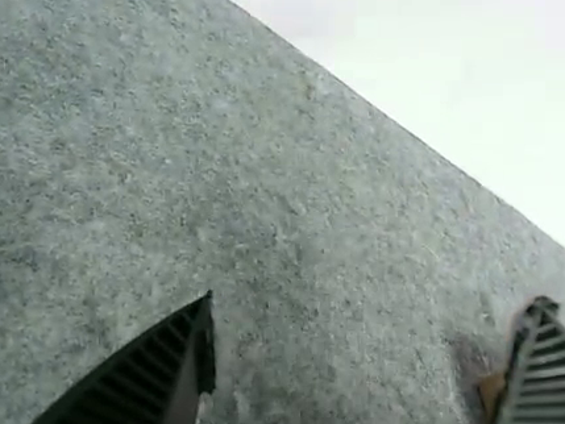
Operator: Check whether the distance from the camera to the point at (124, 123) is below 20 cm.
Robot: no
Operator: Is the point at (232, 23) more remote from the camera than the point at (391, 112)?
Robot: no
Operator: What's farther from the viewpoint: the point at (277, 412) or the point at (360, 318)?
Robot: point at (360, 318)
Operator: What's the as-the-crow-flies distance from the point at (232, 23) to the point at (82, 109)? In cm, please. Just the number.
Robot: 16.5
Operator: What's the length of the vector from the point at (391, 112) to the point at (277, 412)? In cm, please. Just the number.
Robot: 29.4
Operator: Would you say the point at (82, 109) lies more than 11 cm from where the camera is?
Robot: yes
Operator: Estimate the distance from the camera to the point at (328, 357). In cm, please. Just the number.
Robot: 27.3
